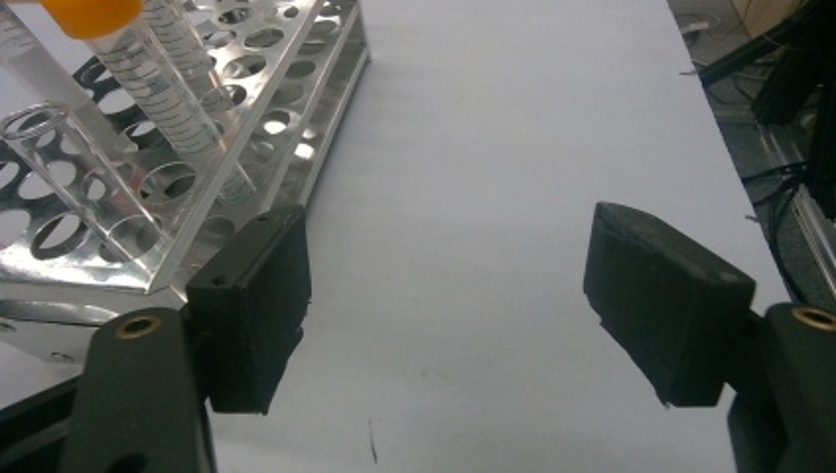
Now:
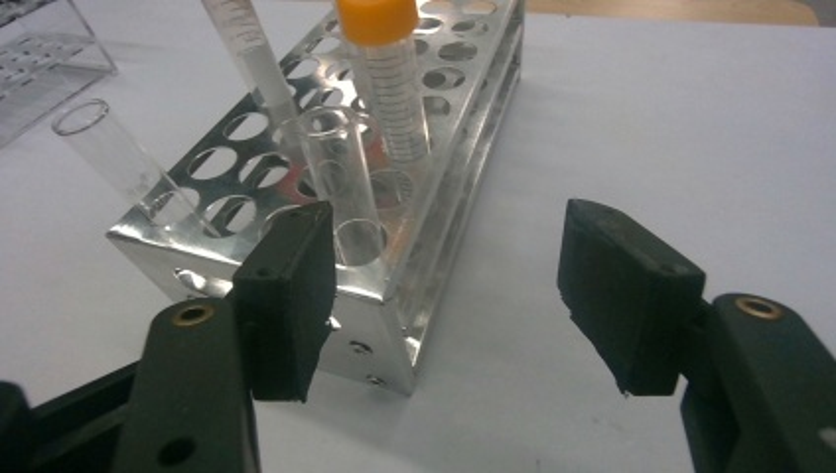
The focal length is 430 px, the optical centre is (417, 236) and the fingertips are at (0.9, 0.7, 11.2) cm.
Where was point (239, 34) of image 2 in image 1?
[4, 41]
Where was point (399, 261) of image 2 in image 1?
[172, 249]
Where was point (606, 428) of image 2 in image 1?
[433, 379]
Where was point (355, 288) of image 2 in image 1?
[122, 282]
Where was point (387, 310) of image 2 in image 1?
[161, 298]
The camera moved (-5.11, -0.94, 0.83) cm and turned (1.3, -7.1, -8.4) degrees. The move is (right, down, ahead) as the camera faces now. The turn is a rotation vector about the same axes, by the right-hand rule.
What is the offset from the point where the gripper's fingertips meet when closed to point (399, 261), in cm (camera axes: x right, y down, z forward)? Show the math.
Same point in image 1: (172, 249)
Lens distortion: small
With the camera's turn undone = (172, 249) rotated by (-1.3, 7.1, 8.4) degrees = (238, 228)
Shift in x = 238 − 399 = -161 px
Pixels from centre = 238 − 417 = -179 px
Depth = (focal length × move right − pixels from centre × move ahead) / shift = (430 × (-5.11) − (-179) × 0.83) / (-161) = (-2197.3 − (-148.57)) / (-161) = -2048.73 / (-161) = 12.7 cm
Right of the camera = (x − centre x) × depth / focal length = (399 − 417) × 12.7 / 430 = -0.5 cm
Down from the camera = (y − centre y) × depth / focal length = (261 − 236) × 12.7 / 430 = 0.7 cm
Offset = (right, down, depth) − fingertips = (-0.5, 0.7, 12.7) − (0.9, 0.7, 11.2) = (-1.4, 0.0, 1.5) cm
If I closed now, would that point be between the fingertips? maybe
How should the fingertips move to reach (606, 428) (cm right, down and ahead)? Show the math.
Same point in image 1: (433, 379)
Lens distortion: small
With the camera's turn undone = (433, 379) rotated by (-1.3, 7.1, 8.4) degrees = (465, 396)
Shift in x = 465 − 606 = -141 px
Pixels from centre = 465 − 417 = 48 px
Depth = (focal length × move right − pixels from centre × move ahead) / shift = (430 × (-5.11) − 48 × 0.83) / (-141) = (-2197.3 − 39.84) / (-141) = -2237.14 / (-141) = 15.9 cm
Right of the camera = (x − centre x) × depth / focal length = (606 − 417) × 15.9 / 430 = 7.0 cm
Down from the camera = (y − centre y) × depth / focal length = (428 − 236) × 15.9 / 430 = 7.1 cm
Offset = (right, down, depth) − fingertips = (7.0, 7.1, 15.9) − (0.9, 0.7, 11.2) = (6.1, 6.4, 4.7) cm
If I closed now, would that point be between the fingertips? no
